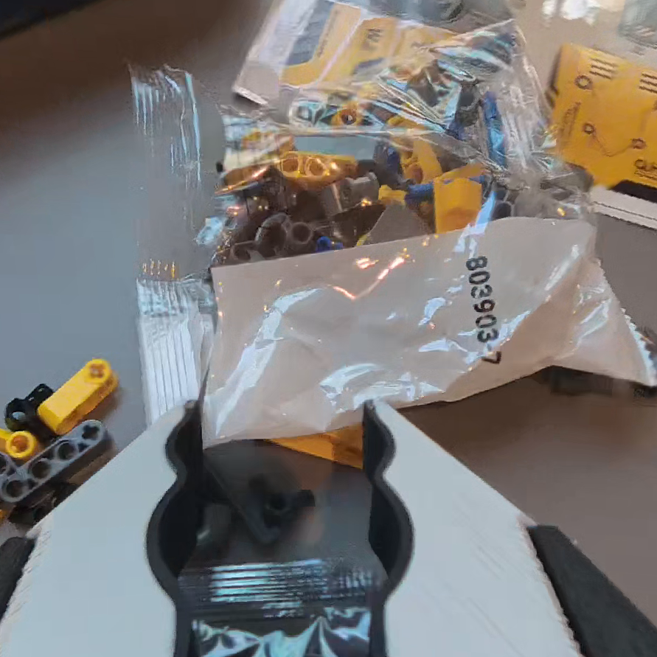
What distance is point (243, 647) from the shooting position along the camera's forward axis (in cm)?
13.4

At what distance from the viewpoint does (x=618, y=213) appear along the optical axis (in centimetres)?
21.2

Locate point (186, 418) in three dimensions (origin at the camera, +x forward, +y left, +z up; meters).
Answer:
(0.122, 0.030, -0.020)

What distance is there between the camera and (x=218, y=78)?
223mm

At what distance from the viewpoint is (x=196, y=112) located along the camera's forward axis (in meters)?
0.216

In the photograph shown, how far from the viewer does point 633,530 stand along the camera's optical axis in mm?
162

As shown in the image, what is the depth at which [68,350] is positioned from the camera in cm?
17.1

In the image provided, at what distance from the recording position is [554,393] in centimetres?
18.0

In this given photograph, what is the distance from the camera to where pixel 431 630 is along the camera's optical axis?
7.1 cm

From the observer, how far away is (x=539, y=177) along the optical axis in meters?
0.184
